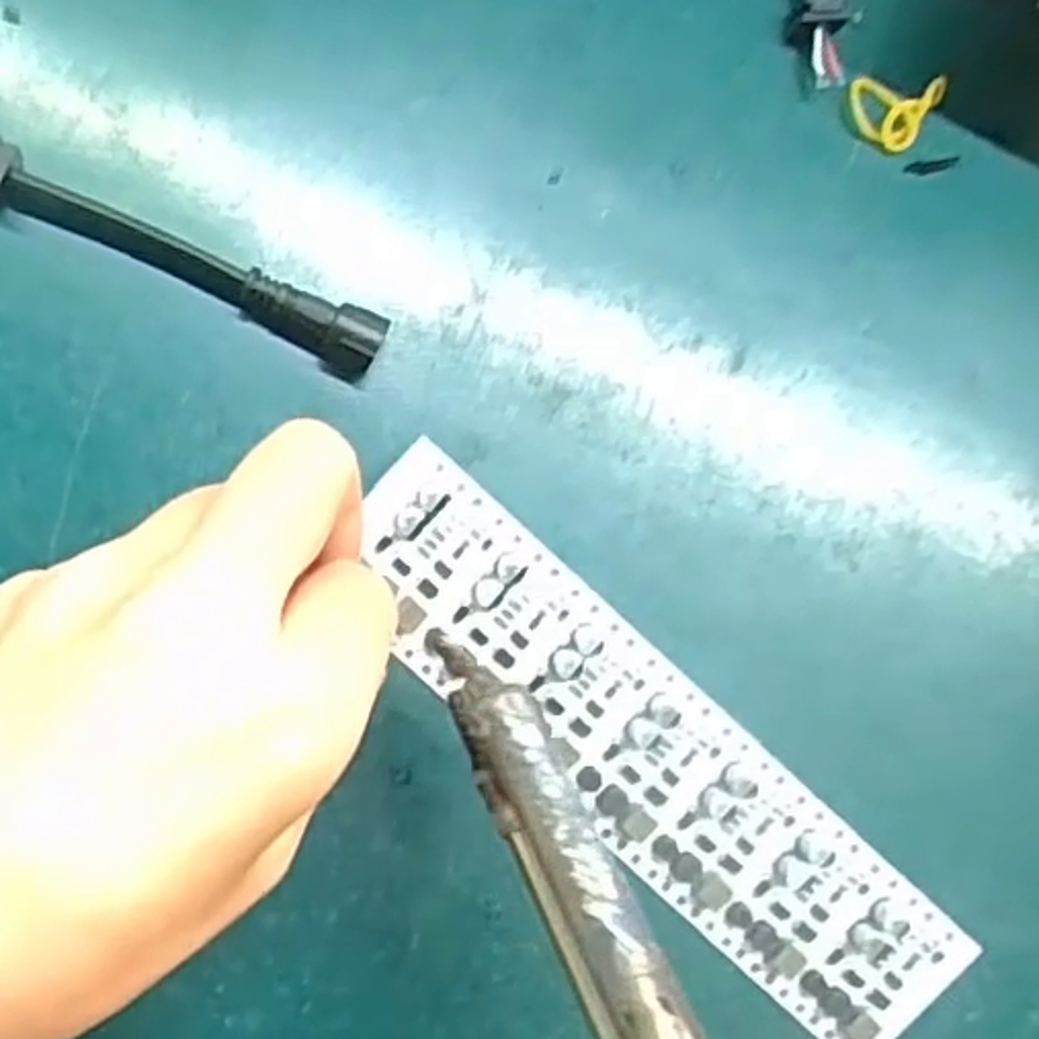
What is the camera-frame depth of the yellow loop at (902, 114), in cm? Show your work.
Opposite edges: (844, 97), (944, 96)
Real span across the view ≈ 2.5 cm
Span in the image = √((944 - 844)² + (97 - 96)²) = 100 px
Focal length ≈ 1150 px
Distance from the camera = focal length · real span / span in the image = 1150 · 2.5 / 100 = 28.8 cm
